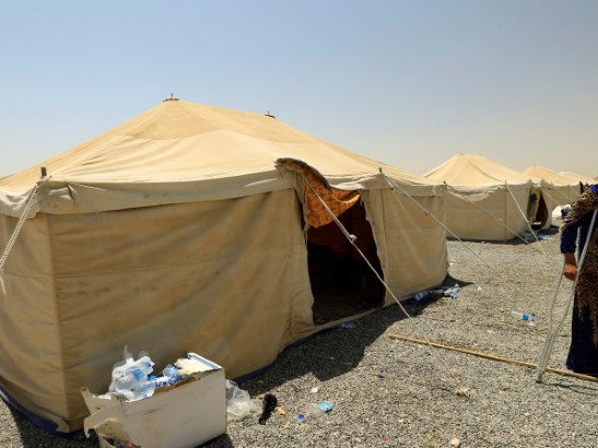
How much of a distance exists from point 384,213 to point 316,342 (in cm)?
231

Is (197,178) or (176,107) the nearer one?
(197,178)

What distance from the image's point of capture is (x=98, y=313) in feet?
11.3

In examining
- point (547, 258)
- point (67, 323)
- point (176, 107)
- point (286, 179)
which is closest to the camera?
point (67, 323)

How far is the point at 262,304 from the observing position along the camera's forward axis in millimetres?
4555

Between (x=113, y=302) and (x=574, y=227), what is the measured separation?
418cm

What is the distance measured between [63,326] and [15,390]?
1.28 meters

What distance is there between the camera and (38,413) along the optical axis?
3539 millimetres

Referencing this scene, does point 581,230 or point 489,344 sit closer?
point 581,230

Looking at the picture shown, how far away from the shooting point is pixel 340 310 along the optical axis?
20.7ft

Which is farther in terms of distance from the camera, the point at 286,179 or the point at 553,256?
the point at 553,256

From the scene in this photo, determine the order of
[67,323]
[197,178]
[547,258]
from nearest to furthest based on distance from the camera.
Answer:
[67,323]
[197,178]
[547,258]

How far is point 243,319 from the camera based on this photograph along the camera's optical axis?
14.3ft

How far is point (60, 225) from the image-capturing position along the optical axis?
3.25 m

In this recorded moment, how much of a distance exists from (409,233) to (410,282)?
815 millimetres

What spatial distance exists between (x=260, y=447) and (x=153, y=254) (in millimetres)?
1830

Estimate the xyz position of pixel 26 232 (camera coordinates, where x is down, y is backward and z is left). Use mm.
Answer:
(67, -3406, 2208)

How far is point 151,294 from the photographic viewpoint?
3.73 meters

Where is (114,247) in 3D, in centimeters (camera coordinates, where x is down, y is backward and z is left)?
(20, -352, 154)

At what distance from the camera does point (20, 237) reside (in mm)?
3502

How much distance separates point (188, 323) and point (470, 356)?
304cm

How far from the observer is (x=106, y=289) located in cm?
348

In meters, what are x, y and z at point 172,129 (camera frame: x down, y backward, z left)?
(-1.25, -5.66, 1.69)
